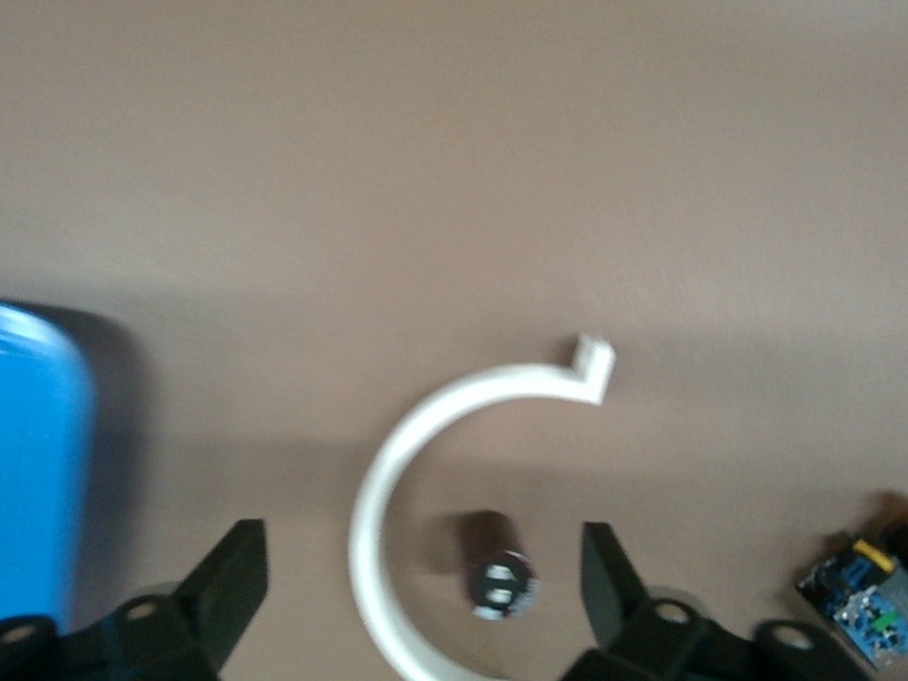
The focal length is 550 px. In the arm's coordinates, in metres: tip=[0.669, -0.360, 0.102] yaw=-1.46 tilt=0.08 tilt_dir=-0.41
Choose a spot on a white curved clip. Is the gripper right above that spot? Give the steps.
White curved clip: at (372, 500)
Spot straight below the gripper: (428, 479)
Offset right in the picture ~ -0.024 m
Offset up in the picture ~ -0.004 m
Picture right, in the arm's axes = (cos(yaw), sin(yaw)) = (cos(-1.46), sin(-1.46)) = (0.111, -0.994)
Picture up, in the arm's axes = (-sin(yaw), cos(yaw)) = (0.994, 0.111)
Move = offset right * picture right + offset up * picture up = -0.024 * (0.111, -0.994) + (-0.004) * (0.994, 0.111) = (-0.007, 0.023) m
Goal = tip + move = (0.669, -0.360) + (-0.007, 0.023) = (0.662, -0.337) m
Length of the move = sqrt((-0.007)**2 + 0.023**2) = 0.024 m
Lined up (within 0.02 m)? 0.024 >= 0.02, so no
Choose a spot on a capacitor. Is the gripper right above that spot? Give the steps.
Capacitor: at (497, 566)
Spot straight below the gripper: (428, 479)
Offset right in the picture ~ 0.027 m
Offset up in the picture ~ -0.023 m
Picture right, in the arm's axes = (cos(yaw), sin(yaw)) = (cos(-1.46), sin(-1.46)) = (0.111, -0.994)
Picture up, in the arm's axes = (-sin(yaw), cos(yaw)) = (0.994, 0.111)
Move = offset right * picture right + offset up * picture up = 0.027 * (0.111, -0.994) + (-0.023) * (0.994, 0.111) = (-0.020, -0.029) m
Goal = tip + move = (0.669, -0.360) + (-0.020, -0.029) = (0.649, -0.389) m
Length of the move = sqrt((-0.020)**2 + (-0.029)**2) = 0.035 m
Lined up (within 0.02 m)? 0.035 >= 0.02, so no
